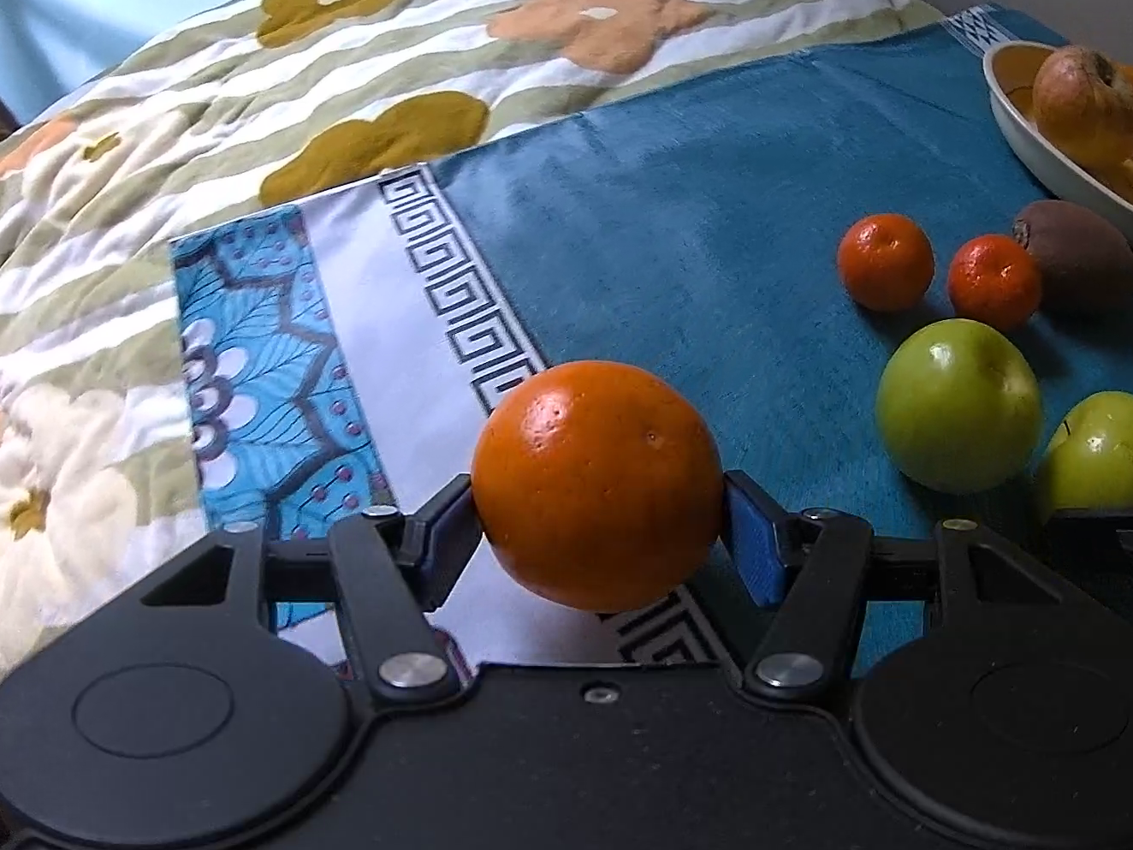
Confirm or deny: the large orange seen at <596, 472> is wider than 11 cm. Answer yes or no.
no
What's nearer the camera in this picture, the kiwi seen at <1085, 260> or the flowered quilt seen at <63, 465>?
the kiwi
